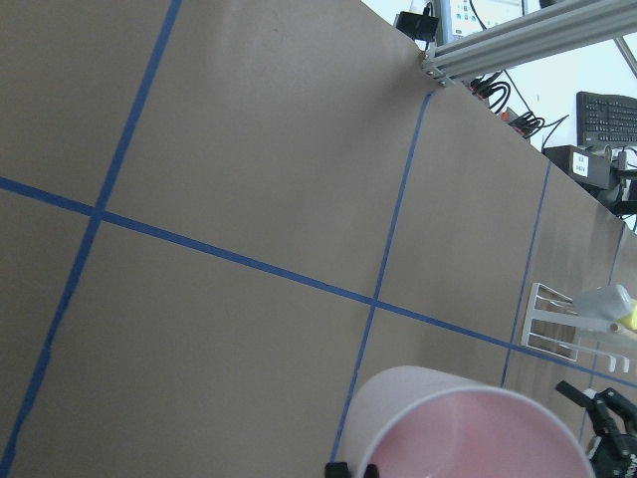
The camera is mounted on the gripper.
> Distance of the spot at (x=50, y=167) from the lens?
43.7 centimeters.
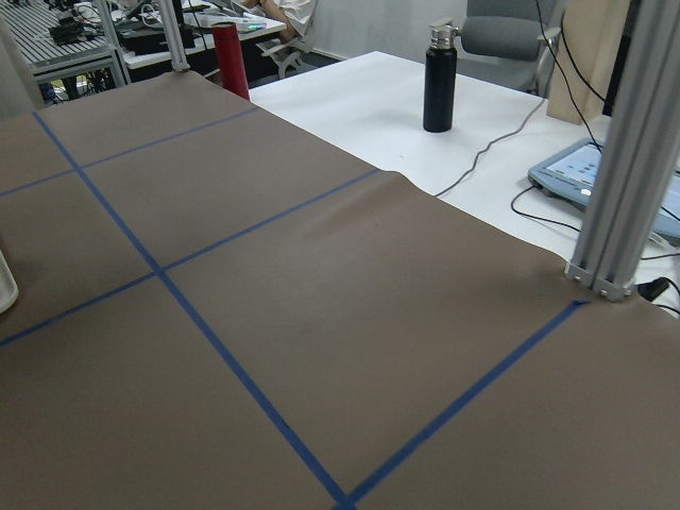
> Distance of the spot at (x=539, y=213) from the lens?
89.3 centimeters.
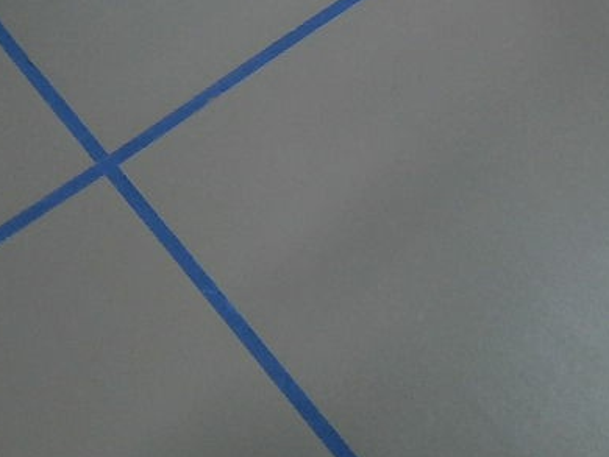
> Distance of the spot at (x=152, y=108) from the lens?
48.2 centimeters.
